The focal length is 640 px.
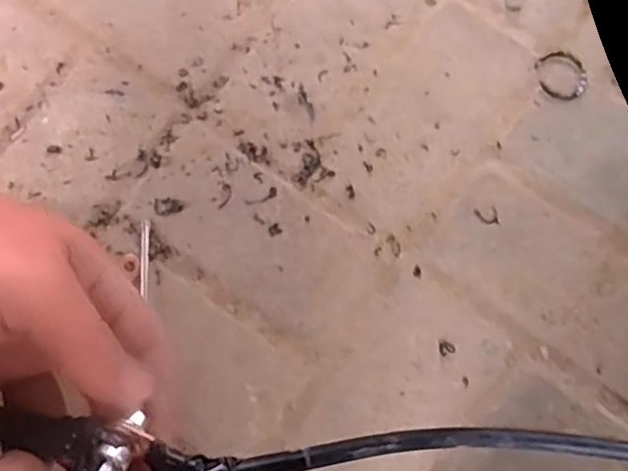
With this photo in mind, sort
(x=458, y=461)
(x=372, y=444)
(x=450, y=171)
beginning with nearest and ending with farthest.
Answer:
(x=372, y=444), (x=458, y=461), (x=450, y=171)

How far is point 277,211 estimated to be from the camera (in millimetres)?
476

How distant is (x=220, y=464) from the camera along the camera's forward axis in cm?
23.0

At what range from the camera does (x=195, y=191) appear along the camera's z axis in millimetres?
481

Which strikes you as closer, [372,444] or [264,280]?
[372,444]

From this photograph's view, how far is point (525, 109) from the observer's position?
48.3cm

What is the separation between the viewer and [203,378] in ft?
1.502

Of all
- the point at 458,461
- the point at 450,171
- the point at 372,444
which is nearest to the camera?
the point at 372,444

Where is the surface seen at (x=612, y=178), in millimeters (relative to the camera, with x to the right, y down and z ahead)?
(220, -42, 470)

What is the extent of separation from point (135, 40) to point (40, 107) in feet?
0.300

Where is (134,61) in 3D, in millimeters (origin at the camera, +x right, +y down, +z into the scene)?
(-141, -138, 505)

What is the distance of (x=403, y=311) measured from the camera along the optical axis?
1.502 ft

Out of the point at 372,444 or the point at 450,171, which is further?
the point at 450,171

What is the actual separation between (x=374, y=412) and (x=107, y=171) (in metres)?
0.267

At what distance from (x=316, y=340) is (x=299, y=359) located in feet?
0.062

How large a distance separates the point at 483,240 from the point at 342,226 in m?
0.103

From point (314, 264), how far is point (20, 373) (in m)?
0.251

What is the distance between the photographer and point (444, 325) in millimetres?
455

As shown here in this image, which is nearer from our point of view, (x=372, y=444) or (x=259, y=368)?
(x=372, y=444)

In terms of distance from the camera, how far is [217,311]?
0.467m

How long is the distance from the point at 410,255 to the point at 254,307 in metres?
0.120

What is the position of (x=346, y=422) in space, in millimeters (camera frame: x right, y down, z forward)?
(23, 131, 448)

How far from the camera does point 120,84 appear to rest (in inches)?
19.67
